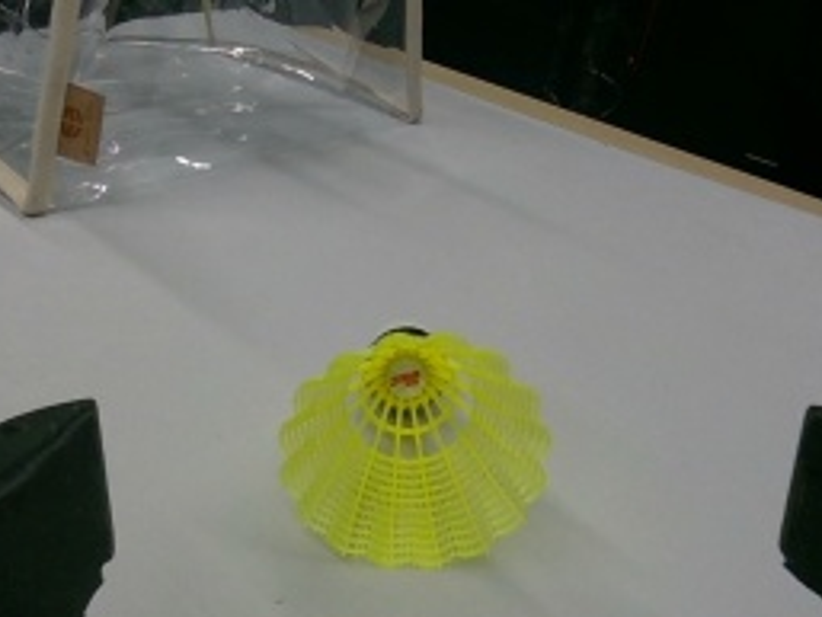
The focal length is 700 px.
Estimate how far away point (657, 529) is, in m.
0.197
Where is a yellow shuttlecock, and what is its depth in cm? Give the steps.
Position in the image: (414, 436)
Endpoints: (406, 563), (423, 333)
Size in pixels = sqrt((423 - 406)^2 + (563 - 333)^2) = 231 px
Actual size: about 6.8 cm
Distance = focal length * actual size / size in pixels = 700 * 6.8 / 231 = 20.6 cm
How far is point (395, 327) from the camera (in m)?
0.263
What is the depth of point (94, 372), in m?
0.233
